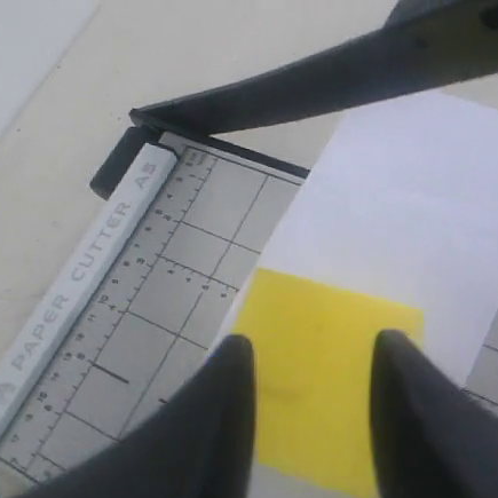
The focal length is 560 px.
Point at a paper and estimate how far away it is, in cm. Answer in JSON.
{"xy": [311, 332], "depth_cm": 18.9}
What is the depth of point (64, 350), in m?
0.27
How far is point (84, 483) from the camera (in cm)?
6.8
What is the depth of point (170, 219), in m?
0.28
